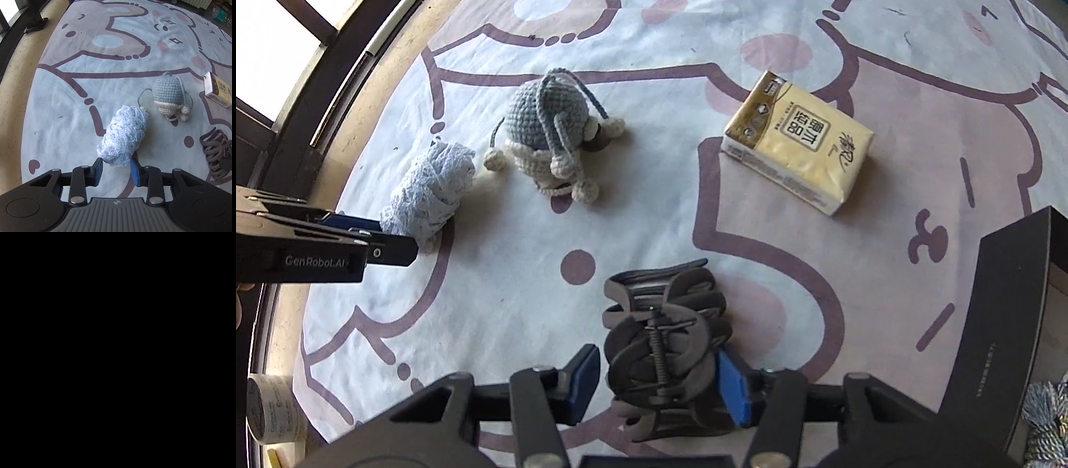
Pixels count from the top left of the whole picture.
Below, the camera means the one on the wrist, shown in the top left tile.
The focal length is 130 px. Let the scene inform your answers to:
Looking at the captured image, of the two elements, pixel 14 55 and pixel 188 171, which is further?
pixel 14 55

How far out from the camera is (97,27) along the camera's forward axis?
267mm

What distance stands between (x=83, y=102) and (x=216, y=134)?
25.4 centimetres

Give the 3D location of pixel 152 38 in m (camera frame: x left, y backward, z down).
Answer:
(-0.082, -0.263, -0.180)

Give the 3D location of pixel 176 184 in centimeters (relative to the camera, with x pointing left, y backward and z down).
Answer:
(-4.1, -7.5, 4.6)

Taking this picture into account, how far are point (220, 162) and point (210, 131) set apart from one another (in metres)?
0.068

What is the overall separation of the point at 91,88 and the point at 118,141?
0.369ft

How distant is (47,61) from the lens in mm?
238

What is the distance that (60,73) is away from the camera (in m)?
0.225

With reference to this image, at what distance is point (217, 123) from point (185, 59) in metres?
0.156

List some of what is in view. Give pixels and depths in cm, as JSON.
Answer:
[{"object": "tiled floor", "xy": [10, 92], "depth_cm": 26.4}, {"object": "cartoon-bear rug", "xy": [99, 75], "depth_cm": 22.5}]

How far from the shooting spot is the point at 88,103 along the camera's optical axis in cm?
20.9

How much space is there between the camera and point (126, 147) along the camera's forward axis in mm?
141

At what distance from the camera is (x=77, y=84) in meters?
0.219

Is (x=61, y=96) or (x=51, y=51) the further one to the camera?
(x=51, y=51)

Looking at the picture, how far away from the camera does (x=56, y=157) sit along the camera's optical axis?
182 millimetres

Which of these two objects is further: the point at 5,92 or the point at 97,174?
the point at 5,92

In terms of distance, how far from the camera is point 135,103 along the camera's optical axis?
0.212 metres
